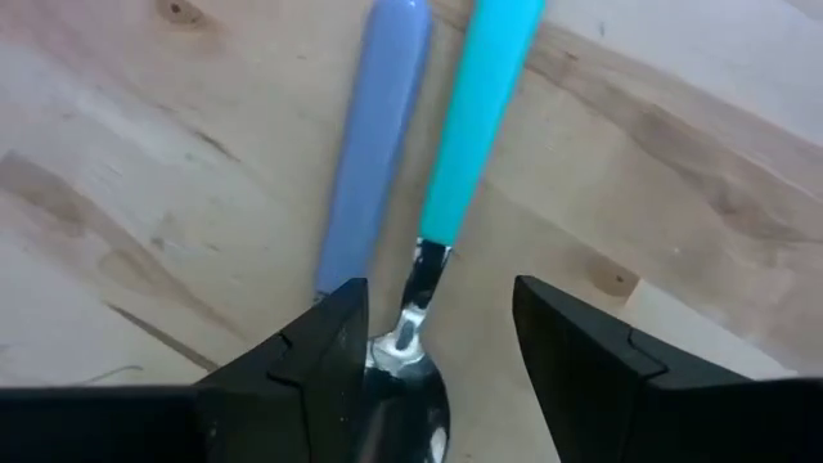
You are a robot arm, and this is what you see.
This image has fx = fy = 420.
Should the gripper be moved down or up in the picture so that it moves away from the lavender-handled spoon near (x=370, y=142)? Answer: down
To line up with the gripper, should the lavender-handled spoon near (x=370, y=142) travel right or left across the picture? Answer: right
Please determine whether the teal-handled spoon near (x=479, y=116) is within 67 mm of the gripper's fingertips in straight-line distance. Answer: yep
